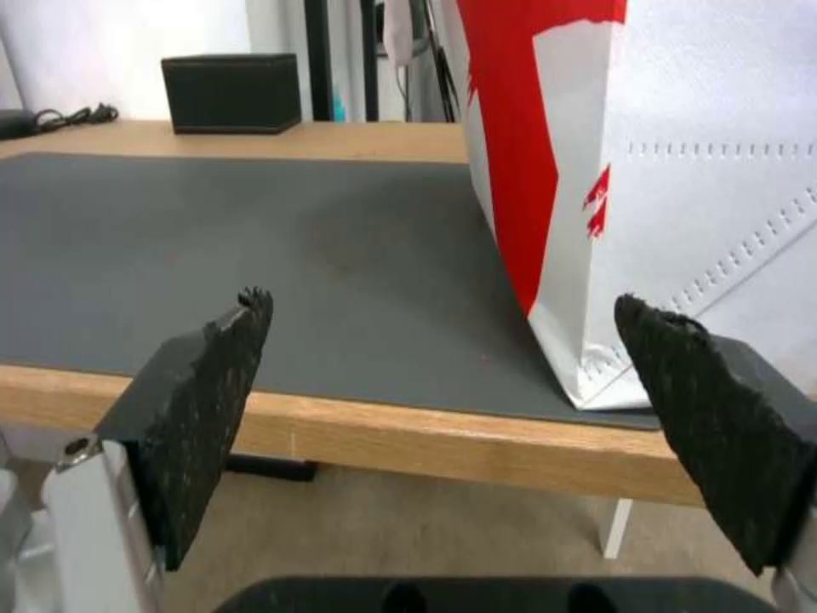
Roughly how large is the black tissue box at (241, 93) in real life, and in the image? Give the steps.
Physical size ≈ 22.8 cm
Opposite edges: (167, 95), (298, 93)
Apparent size = √((298 − 167)² + (95 − 93)²) = 131 px
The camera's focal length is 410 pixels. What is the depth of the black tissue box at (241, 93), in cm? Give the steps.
Depth = focal length × physical size / apparent size = 410 × 22.8 / 131 = 71.4 cm
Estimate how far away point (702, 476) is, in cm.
9.2
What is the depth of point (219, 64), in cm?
70.1
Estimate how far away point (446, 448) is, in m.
0.229
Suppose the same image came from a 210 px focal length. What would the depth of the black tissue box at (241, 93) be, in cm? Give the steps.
Depth = focal length × physical size / apparent size = 210 × 22.8 / 131 = 36.5 cm
